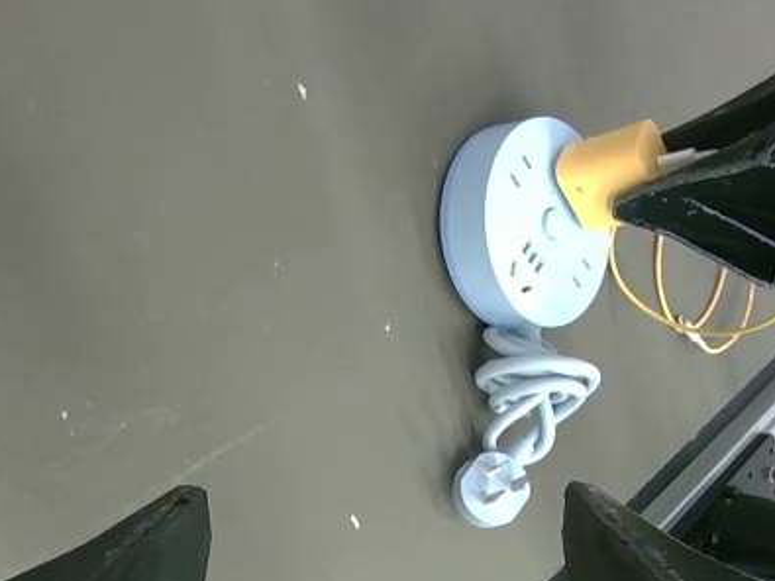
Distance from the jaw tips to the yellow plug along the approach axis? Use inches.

9.0in.

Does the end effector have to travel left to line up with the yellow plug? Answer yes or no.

No.

